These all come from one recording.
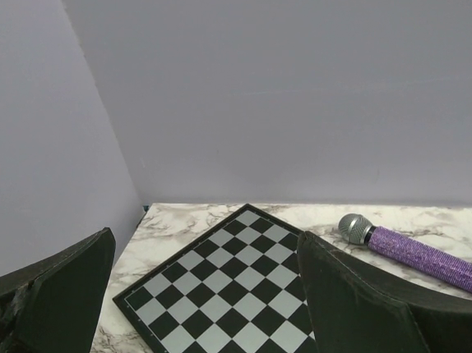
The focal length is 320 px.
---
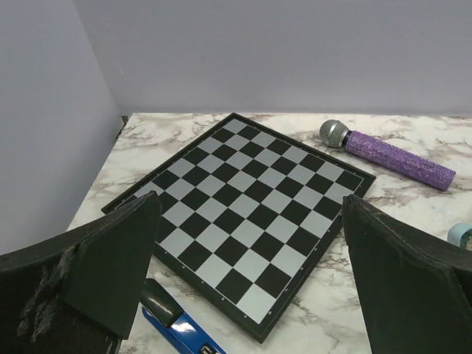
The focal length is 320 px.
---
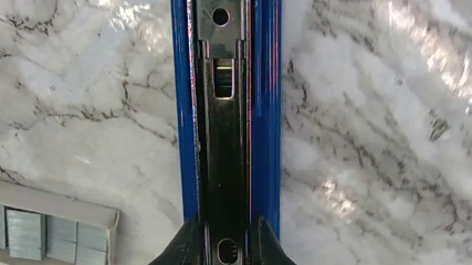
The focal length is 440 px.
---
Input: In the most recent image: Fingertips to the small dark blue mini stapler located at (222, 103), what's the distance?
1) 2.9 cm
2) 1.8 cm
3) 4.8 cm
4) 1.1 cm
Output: 3
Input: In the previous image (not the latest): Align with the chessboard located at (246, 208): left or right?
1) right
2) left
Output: 2
